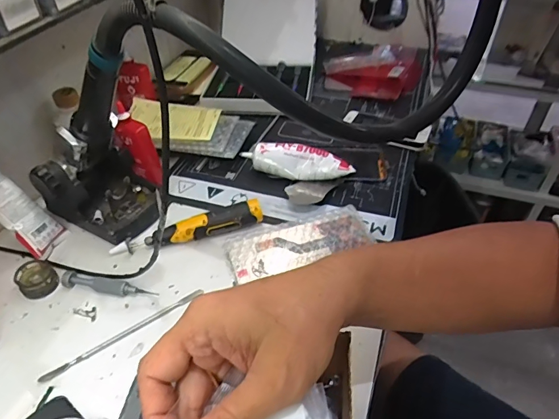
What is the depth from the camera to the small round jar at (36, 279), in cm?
46.7
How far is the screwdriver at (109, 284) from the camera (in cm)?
46.1
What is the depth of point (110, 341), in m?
0.424
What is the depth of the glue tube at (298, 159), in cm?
58.6
